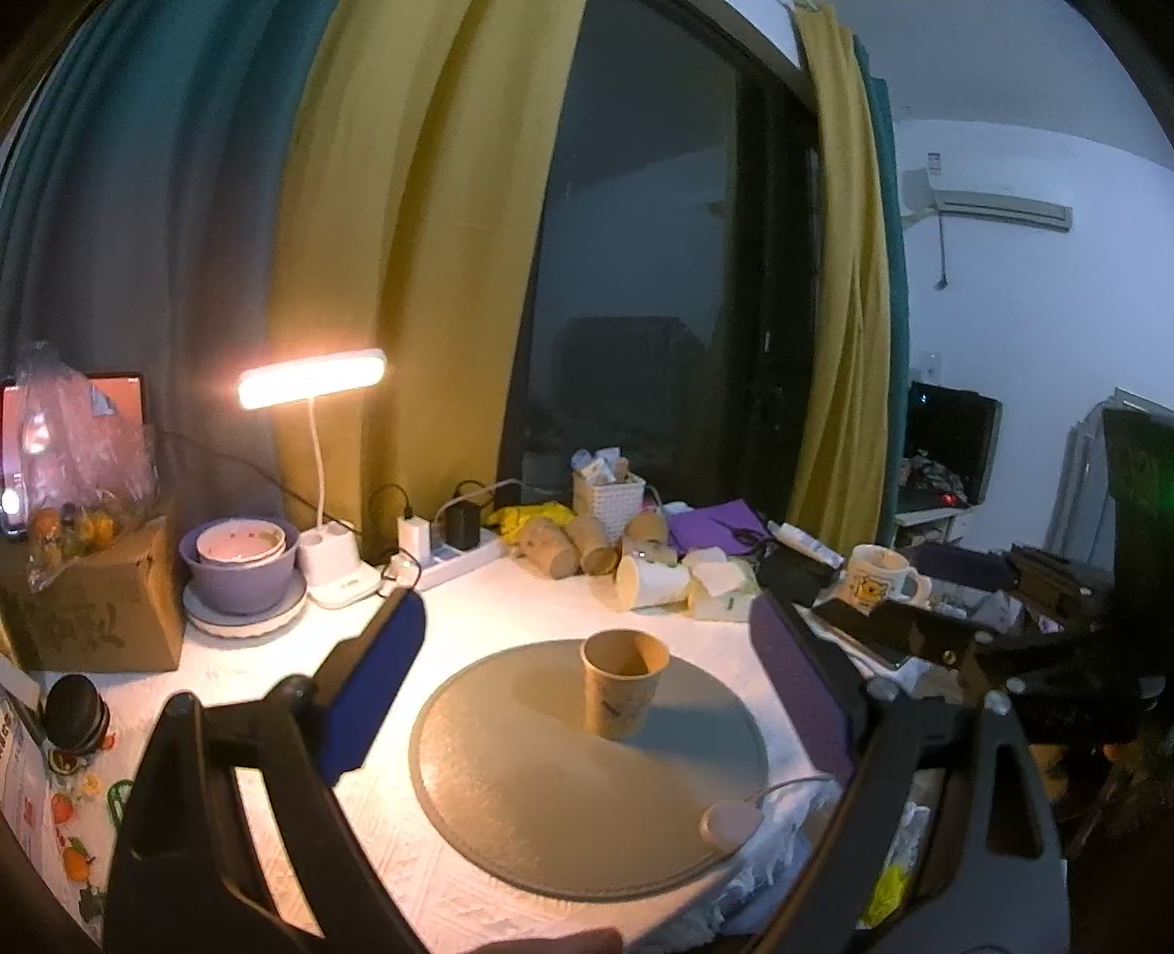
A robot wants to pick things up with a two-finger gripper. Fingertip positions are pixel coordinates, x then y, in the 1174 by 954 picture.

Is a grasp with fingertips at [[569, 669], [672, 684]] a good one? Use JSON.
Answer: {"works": true}

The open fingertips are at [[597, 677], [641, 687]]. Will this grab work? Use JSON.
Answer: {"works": false, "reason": "too_narrow"}

